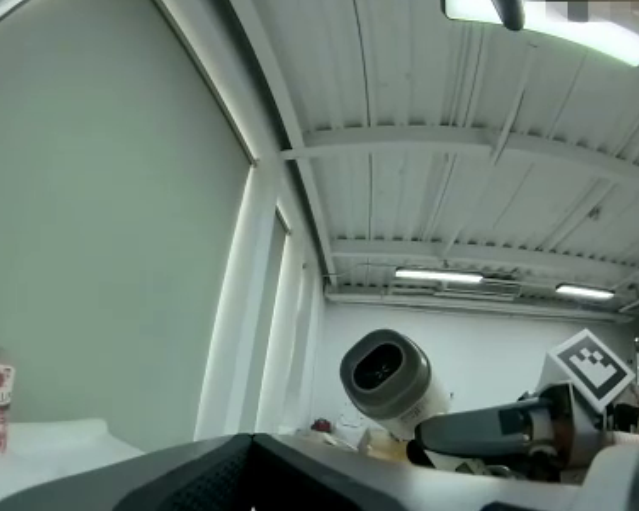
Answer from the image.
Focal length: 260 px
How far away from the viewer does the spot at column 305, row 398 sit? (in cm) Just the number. 274.8
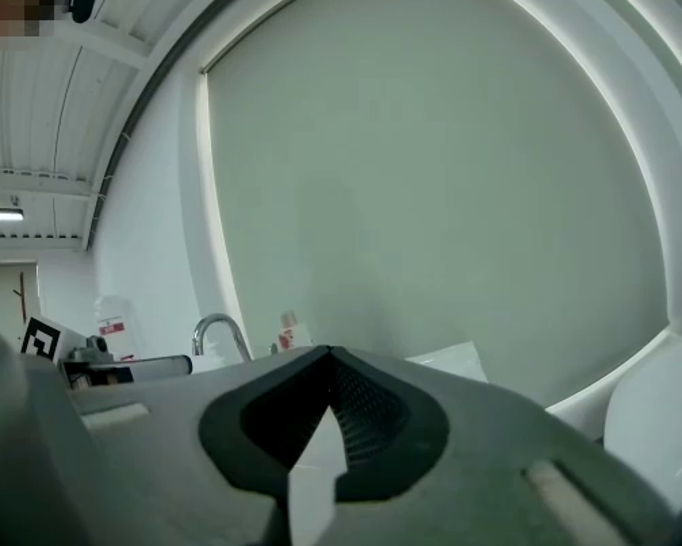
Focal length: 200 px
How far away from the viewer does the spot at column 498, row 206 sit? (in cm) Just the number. 40.1
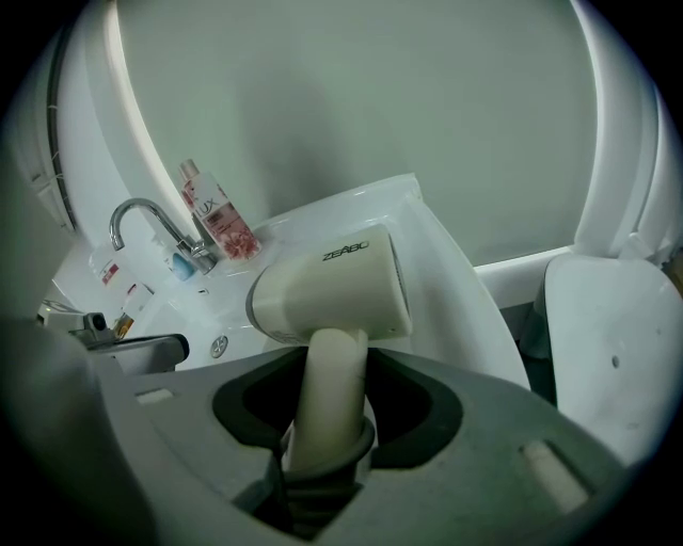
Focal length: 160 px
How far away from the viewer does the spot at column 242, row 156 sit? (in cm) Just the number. 33.1
